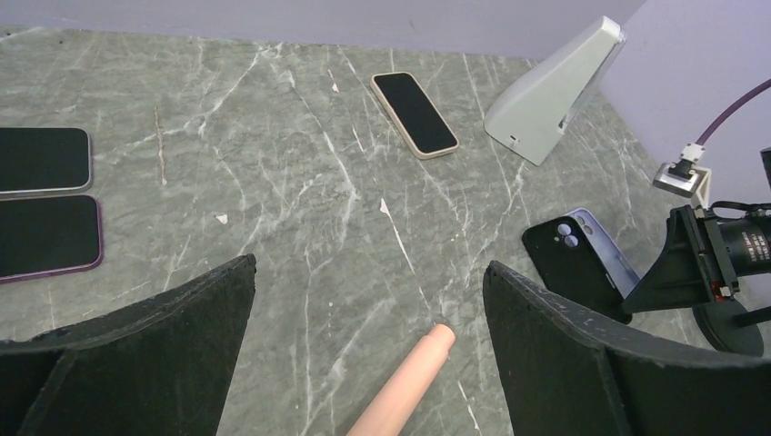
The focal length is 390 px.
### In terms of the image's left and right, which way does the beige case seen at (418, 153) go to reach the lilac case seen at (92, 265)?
Left

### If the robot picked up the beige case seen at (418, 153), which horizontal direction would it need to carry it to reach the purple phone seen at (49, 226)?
Left

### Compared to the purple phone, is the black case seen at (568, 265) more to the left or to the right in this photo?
Right

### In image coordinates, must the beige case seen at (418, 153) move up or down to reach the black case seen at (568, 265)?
Down

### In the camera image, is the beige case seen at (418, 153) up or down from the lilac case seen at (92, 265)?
Up

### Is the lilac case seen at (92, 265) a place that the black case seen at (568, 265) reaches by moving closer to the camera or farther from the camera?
Closer

